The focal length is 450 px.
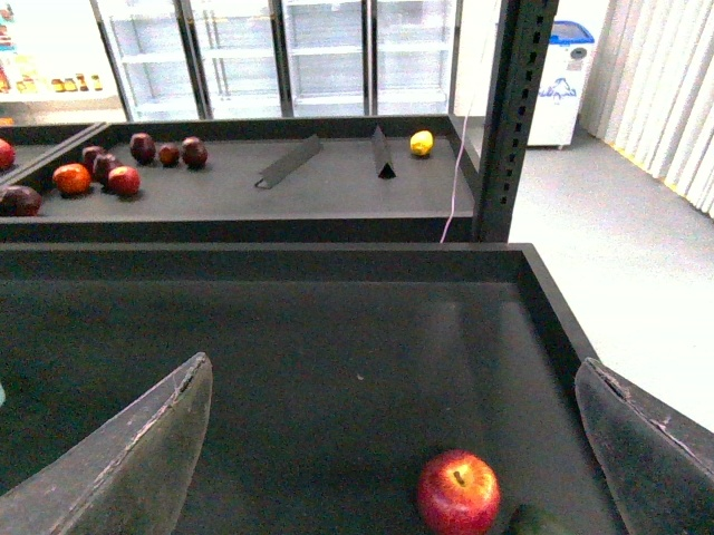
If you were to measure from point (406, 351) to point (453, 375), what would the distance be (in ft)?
0.257

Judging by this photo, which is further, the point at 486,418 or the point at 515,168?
the point at 515,168

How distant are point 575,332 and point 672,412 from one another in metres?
0.576

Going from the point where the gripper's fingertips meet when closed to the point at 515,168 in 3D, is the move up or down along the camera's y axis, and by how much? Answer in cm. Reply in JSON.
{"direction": "up", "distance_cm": 19.3}

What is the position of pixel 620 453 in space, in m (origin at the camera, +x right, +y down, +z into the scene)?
(0.051, 0.035, 0.085)

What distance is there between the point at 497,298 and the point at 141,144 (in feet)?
3.758

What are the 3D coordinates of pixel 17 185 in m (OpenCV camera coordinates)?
(-0.845, -0.218, 1.093)

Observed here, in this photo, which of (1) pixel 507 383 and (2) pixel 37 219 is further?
(2) pixel 37 219

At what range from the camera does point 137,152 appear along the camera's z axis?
4.406ft

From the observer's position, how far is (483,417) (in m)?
0.567

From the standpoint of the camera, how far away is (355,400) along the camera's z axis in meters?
0.594

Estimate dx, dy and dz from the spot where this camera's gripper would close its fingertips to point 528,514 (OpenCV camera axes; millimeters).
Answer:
(155, 208, 320)

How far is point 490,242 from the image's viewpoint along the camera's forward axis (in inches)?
32.13

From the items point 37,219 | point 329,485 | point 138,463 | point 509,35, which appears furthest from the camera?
point 37,219

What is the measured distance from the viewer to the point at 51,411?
57.7 centimetres

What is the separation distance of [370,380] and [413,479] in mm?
159

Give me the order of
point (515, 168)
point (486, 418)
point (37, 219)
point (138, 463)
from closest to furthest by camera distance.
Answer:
point (138, 463) → point (486, 418) → point (515, 168) → point (37, 219)

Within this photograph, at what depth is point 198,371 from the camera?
8.9 cm

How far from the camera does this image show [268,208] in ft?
3.512

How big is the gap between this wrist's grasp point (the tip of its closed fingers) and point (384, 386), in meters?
0.531

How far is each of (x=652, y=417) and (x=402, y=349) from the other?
0.602m

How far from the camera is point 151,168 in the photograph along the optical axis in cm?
132.0

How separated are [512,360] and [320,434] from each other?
29.8cm

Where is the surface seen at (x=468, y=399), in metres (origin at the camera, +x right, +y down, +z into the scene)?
(0.148, 0.169, 0.592)

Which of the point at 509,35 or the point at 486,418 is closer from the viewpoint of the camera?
the point at 486,418

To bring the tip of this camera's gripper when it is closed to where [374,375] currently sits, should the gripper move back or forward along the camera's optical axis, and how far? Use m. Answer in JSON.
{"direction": "forward", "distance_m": 0.531}

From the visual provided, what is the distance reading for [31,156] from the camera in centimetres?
144.1
